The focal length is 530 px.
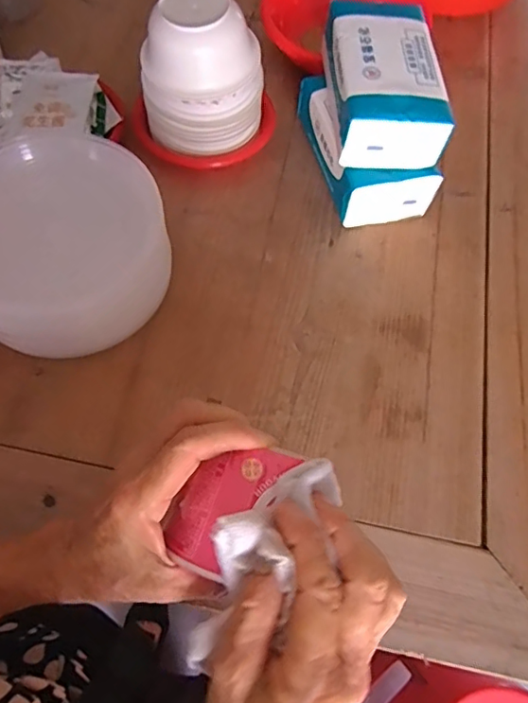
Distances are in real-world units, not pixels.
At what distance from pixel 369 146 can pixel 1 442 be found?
392 millimetres

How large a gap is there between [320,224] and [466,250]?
0.145 m

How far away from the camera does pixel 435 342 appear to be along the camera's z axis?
47.6 cm

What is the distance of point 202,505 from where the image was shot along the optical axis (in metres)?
0.279

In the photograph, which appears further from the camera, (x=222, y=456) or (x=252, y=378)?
(x=252, y=378)

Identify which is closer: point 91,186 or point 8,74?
point 91,186

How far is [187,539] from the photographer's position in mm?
274

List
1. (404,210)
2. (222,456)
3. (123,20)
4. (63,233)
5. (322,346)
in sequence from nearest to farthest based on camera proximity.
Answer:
(222,456)
(63,233)
(322,346)
(404,210)
(123,20)

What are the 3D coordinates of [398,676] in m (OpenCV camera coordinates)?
(0.195, 0.472, 0.763)

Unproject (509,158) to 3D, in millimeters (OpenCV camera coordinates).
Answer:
(269, -211, 589)

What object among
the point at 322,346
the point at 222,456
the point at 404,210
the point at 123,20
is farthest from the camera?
the point at 123,20

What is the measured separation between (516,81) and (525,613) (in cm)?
59.0

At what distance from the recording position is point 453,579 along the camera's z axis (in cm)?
38.7

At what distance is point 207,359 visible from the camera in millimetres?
458

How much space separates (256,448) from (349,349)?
0.711 feet

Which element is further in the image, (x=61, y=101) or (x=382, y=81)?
(x=61, y=101)

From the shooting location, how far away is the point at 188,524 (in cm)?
27.8

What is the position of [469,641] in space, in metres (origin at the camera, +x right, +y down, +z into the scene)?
(0.144, 0.203, 0.368)

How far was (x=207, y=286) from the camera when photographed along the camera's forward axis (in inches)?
19.33

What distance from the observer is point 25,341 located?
16.48 inches

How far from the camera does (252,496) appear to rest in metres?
0.271

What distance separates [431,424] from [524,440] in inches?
3.03
